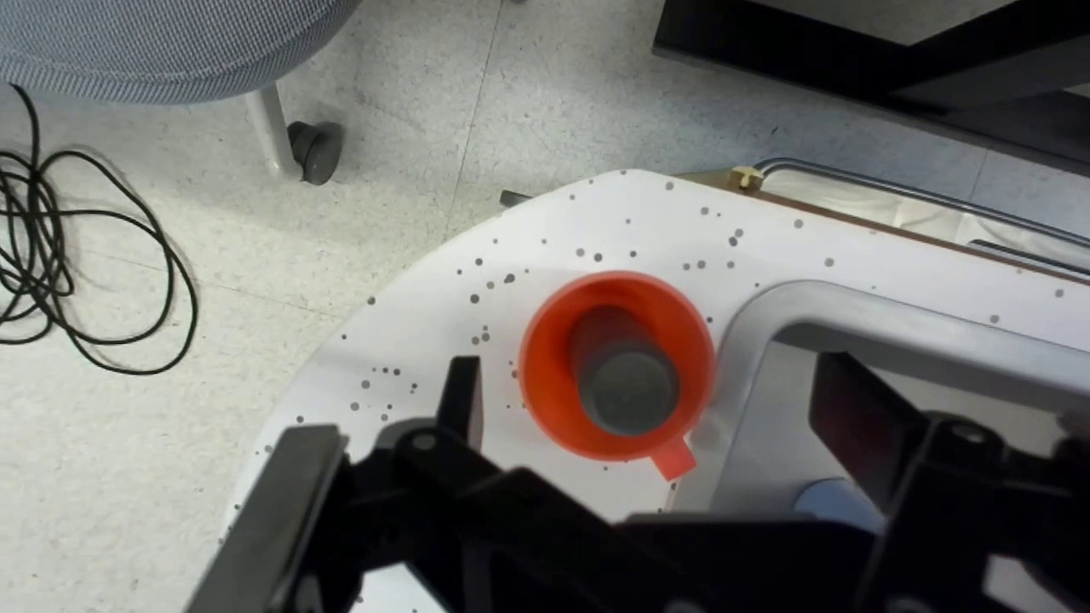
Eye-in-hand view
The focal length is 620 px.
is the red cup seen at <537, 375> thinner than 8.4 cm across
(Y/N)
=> Y
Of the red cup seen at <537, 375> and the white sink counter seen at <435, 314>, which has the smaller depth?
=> The red cup, by the look of it.
